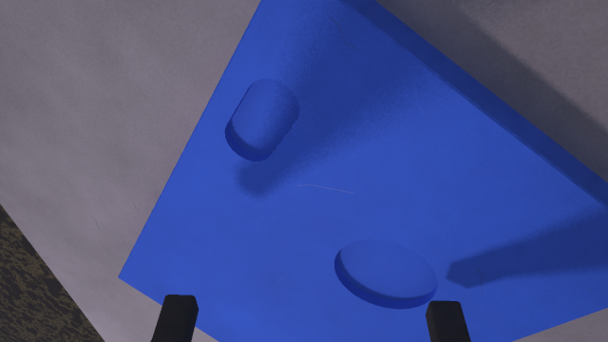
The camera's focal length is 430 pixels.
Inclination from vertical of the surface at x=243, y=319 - 90 deg
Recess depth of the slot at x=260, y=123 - 0.004 meters
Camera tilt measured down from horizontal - 47 deg
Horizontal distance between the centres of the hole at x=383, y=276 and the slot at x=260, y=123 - 0.066 meters
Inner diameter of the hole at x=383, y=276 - 0.034 meters
